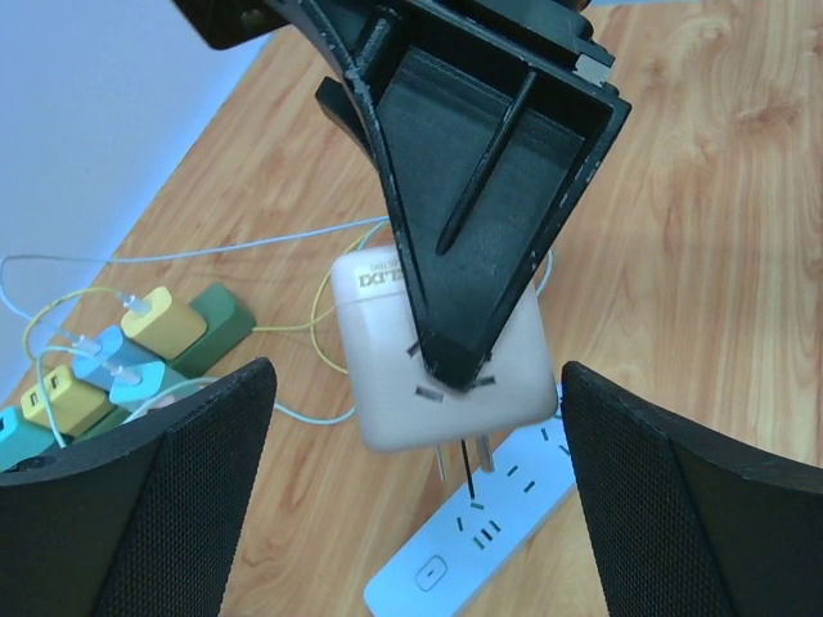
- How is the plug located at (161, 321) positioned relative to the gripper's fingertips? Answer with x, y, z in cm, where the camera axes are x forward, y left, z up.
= (22.0, 19.0, 1.3)
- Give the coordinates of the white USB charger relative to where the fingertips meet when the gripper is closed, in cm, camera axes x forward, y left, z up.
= (-1.5, 0.2, -0.6)
